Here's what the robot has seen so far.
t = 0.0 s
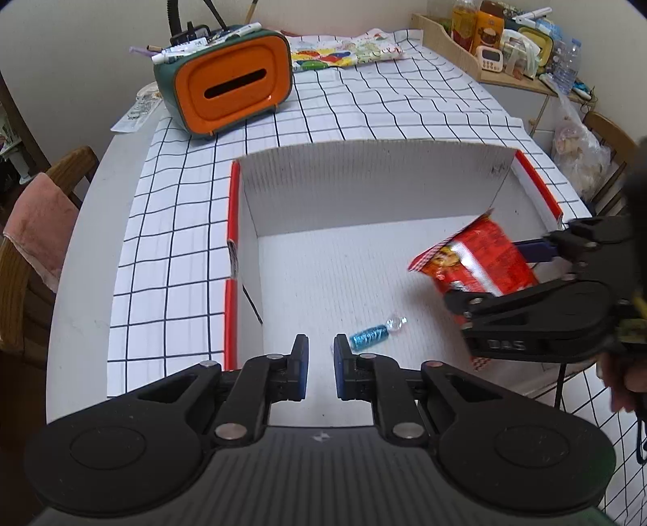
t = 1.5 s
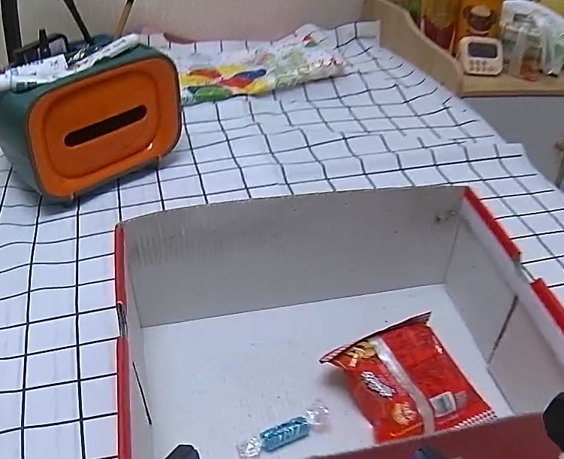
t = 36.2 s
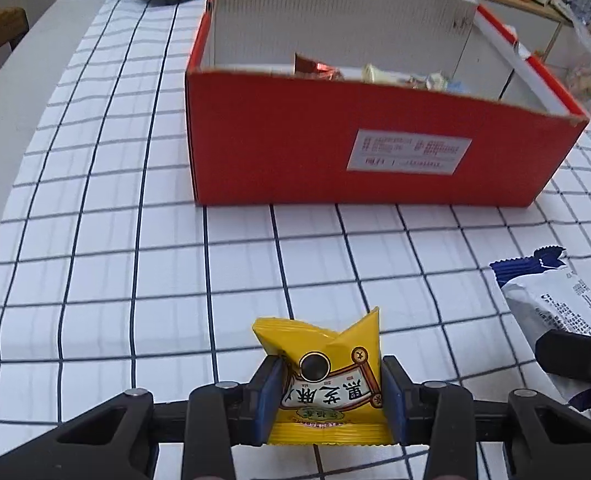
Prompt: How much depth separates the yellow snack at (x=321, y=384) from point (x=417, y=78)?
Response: 299 mm

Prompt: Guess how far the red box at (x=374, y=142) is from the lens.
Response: 253 mm

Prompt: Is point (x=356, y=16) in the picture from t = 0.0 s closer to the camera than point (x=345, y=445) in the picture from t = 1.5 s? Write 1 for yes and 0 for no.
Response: 0

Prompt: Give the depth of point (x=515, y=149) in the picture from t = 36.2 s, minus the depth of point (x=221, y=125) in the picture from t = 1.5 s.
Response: -498 mm

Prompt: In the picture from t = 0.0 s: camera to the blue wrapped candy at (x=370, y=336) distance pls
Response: 257 mm

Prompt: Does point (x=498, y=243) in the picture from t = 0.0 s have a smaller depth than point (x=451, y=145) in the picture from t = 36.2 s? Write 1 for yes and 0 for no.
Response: 1

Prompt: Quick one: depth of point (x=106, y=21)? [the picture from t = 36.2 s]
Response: 474 mm

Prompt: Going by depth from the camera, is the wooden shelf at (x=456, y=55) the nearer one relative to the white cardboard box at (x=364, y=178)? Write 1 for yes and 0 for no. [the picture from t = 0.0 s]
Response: 0

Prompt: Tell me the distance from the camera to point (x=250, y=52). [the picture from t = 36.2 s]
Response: 404 mm

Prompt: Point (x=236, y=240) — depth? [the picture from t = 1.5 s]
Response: 435 mm

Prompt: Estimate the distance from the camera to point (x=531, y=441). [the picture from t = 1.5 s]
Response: 295 mm

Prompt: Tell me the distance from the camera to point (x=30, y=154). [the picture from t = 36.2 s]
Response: 313 mm

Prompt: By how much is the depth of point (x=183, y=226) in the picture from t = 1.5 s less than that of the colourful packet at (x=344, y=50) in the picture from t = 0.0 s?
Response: 158 mm

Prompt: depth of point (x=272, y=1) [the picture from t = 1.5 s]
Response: 1009 mm

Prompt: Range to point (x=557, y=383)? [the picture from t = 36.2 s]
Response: 143 mm

